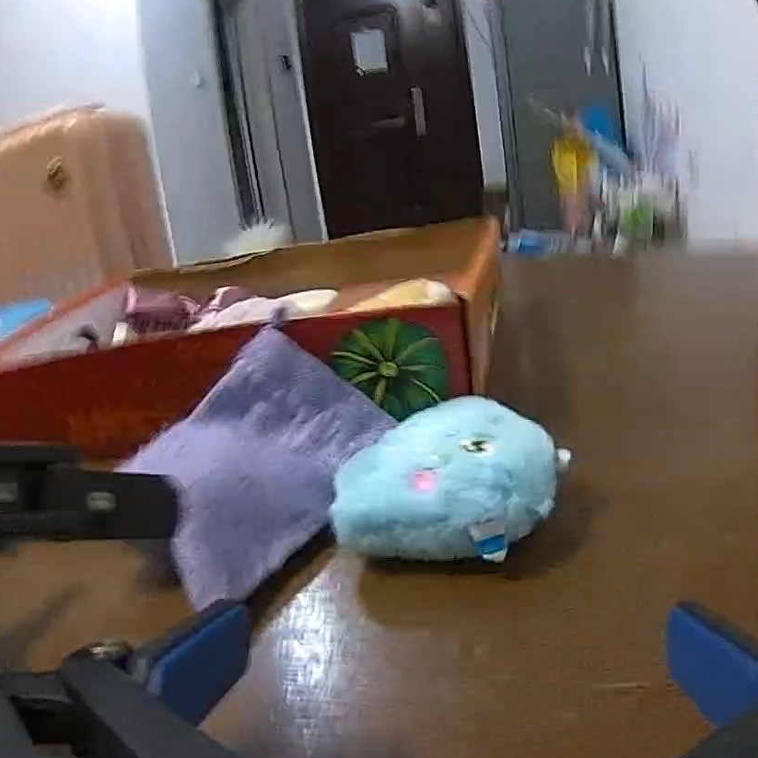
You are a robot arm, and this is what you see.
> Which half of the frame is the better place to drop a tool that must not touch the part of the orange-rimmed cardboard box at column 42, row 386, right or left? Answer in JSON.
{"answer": "right"}
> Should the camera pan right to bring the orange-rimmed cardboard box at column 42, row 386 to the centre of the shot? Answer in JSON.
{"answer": "no"}
